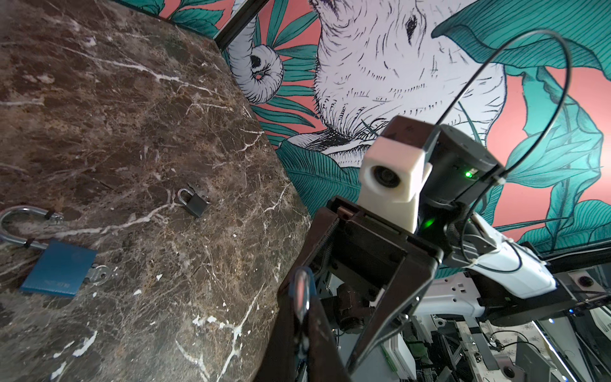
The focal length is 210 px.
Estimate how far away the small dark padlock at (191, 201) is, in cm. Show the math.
Actual size ≈ 5.2 cm
Opposite edges: (178, 191), (203, 211)
Size in the image = √((203 - 178)² + (211 - 191)²) = 32 px
Depth = focal length × actual size / size in the image = 210 × 5.2 / 32 = 34.1 cm
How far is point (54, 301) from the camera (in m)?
0.21
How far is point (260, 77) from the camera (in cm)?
72.1
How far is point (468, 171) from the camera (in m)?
0.19
